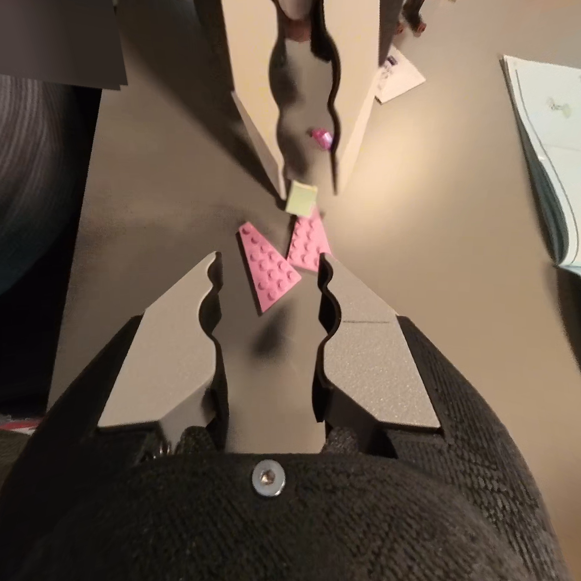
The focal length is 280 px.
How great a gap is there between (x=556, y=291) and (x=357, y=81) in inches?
7.51

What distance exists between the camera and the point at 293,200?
176 millimetres

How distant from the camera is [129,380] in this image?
70mm

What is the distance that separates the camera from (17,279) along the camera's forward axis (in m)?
0.214

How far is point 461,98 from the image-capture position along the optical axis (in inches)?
9.38

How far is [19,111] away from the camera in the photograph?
0.593ft

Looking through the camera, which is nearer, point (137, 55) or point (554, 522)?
point (554, 522)

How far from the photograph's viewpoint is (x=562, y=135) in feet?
0.795

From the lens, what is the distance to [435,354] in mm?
83

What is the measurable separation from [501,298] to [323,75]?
208 mm

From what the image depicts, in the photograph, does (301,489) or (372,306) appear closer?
(301,489)

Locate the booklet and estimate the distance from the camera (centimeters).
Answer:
(563, 161), 22.8 centimeters

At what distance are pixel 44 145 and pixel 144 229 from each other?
0.136 metres

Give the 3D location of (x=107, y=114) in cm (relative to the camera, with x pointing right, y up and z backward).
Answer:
(-12.1, 11.6, -17.5)

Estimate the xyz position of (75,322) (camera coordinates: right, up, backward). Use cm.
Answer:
(-11.4, -1.7, -14.3)

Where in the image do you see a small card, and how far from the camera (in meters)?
[398, 81], 0.229 meters

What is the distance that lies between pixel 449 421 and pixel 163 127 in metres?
0.216

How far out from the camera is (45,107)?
20.2 centimetres

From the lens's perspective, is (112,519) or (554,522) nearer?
(112,519)
